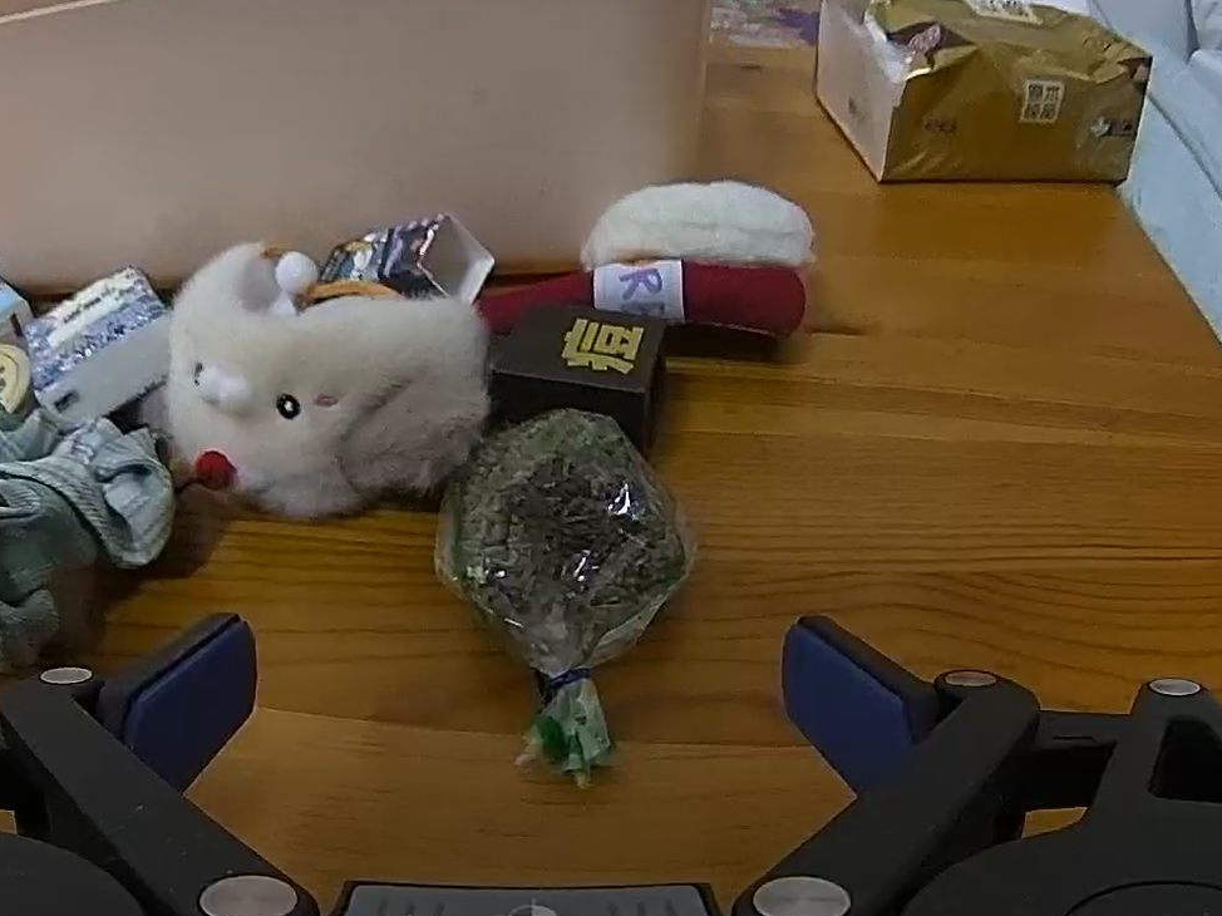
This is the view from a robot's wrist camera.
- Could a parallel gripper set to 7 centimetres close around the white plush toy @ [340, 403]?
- Yes
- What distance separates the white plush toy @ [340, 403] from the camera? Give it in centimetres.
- Around 21.8 centimetres
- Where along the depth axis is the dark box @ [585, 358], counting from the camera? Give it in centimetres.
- Around 23.0 centimetres
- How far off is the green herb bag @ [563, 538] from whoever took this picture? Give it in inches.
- Around 7.6 inches
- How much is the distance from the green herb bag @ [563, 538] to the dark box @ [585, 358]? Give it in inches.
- Around 2.1 inches
